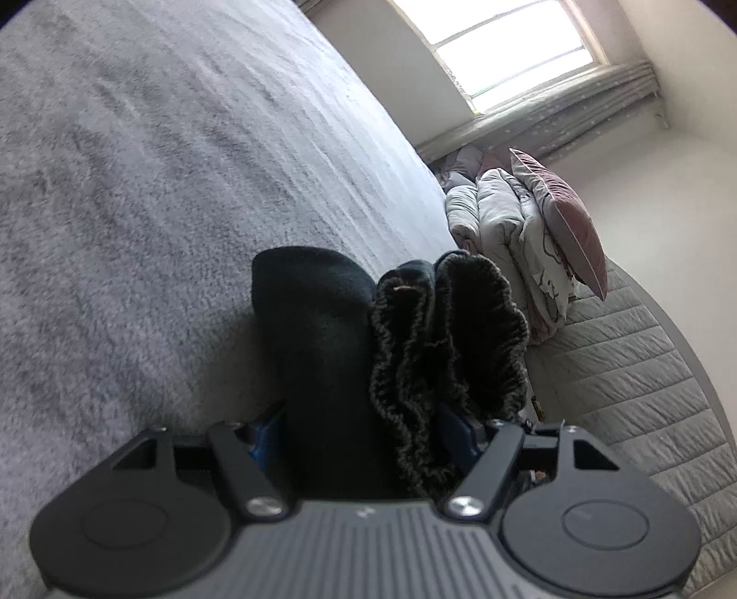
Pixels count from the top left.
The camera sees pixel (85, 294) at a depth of 0.09m.
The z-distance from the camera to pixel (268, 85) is 0.31m.
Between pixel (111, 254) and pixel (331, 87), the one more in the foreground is pixel (111, 254).
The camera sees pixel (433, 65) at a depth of 1.84m.
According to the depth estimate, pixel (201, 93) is 0.19m from the camera.
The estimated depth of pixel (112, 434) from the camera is 0.08m.
